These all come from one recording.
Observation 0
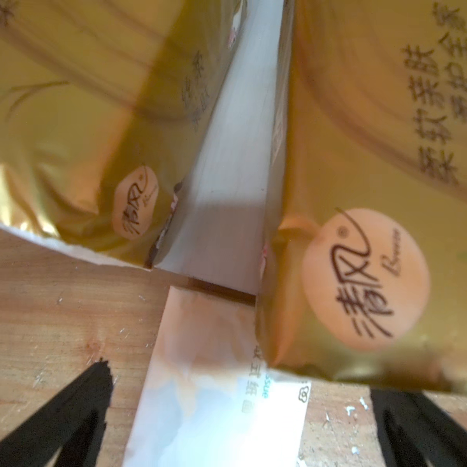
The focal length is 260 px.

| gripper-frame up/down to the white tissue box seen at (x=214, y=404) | 4.8cm down. |
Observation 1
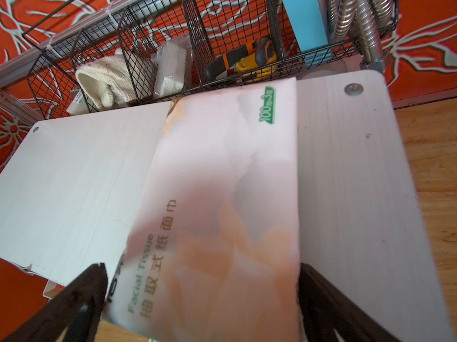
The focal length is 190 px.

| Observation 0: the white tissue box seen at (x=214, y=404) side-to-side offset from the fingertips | 1.1cm to the left. |
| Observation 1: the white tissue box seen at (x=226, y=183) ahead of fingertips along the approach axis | 2.0cm. |
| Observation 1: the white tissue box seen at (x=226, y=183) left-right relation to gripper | Right. |
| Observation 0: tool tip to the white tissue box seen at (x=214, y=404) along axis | 1.8cm. |
